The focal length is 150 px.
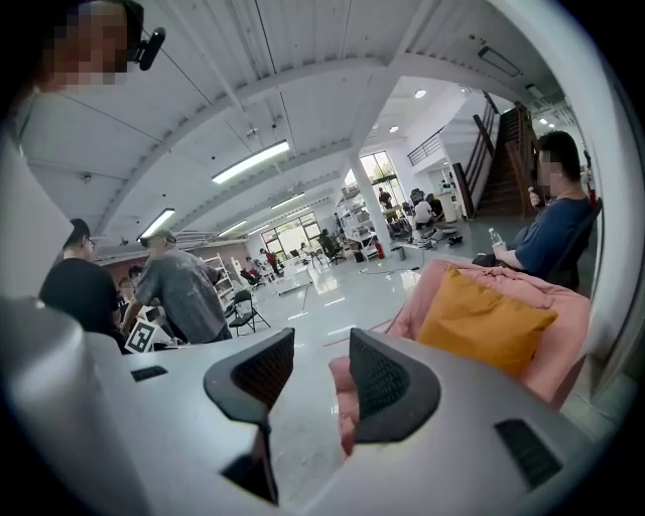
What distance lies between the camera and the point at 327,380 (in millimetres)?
1129

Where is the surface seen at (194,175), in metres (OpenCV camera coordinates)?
(-2.148, -1.324, 1.921)

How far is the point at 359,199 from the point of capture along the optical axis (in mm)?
3940

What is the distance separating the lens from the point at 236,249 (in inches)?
177.95

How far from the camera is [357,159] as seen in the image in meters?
3.355

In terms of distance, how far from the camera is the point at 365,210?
4028 mm

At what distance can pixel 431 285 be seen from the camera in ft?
1.851

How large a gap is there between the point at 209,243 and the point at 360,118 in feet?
17.355

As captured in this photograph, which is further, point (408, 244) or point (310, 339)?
point (408, 244)

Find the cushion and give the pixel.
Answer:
(484, 323)

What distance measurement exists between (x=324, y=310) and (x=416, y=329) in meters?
1.974

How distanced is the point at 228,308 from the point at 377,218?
5.046 meters

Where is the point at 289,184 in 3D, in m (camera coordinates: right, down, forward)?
(-0.947, -2.039, 4.148)

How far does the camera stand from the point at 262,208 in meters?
4.470

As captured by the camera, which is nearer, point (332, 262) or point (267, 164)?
point (267, 164)

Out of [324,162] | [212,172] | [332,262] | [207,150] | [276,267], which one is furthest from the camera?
[332,262]

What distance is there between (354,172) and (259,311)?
13.621 feet

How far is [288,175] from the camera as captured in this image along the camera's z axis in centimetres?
363.1
